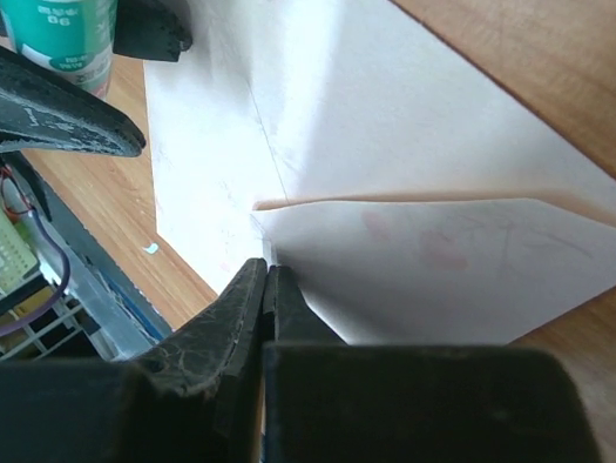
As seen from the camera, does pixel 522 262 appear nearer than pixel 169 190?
Yes

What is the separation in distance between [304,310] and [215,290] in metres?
0.126

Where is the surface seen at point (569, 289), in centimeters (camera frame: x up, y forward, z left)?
(-0.9, 7.7, -3.9)

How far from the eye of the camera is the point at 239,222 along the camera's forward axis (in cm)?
15.3

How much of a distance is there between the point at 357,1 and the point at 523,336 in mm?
63

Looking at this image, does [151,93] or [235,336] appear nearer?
[235,336]

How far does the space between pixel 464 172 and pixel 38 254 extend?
1005 mm

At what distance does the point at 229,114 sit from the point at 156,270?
18.8 cm

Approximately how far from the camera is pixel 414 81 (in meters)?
0.075

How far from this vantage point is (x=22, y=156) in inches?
17.25

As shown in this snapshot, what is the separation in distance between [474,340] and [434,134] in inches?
1.77

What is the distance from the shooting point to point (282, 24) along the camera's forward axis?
89mm

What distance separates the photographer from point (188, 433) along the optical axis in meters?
0.050

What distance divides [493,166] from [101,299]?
577 mm

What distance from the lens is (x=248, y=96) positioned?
0.111 metres

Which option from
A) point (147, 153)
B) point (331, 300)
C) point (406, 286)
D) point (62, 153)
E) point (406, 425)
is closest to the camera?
point (406, 425)

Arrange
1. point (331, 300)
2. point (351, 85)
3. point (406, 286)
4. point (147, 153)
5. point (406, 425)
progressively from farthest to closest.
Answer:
1. point (147, 153)
2. point (331, 300)
3. point (406, 286)
4. point (351, 85)
5. point (406, 425)

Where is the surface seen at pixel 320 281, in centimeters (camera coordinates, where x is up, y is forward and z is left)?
(-1.3, 13.0, -0.3)

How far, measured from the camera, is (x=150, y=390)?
4.0 centimetres

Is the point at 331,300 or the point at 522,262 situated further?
the point at 331,300

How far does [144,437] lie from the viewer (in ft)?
0.133

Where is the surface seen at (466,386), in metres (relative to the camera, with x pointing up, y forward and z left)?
(-0.010, 0.033, -0.010)

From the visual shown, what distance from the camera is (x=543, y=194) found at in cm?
7.1
